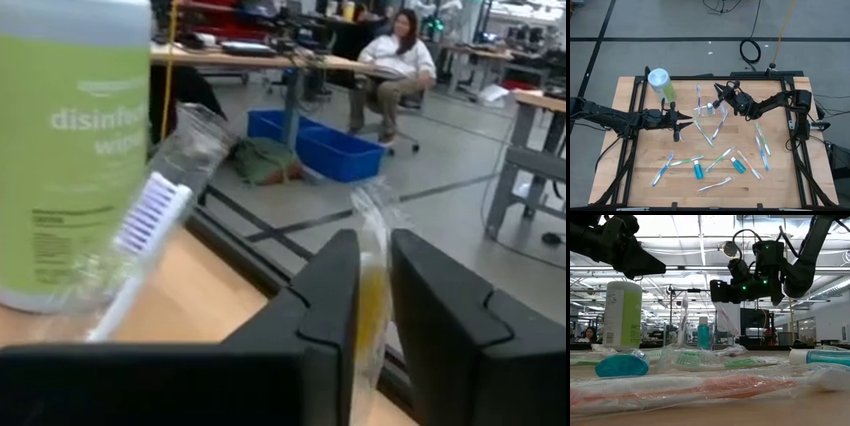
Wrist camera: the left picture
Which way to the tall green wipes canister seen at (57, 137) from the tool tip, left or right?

left

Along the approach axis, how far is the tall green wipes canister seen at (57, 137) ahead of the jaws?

~17.1 centimeters

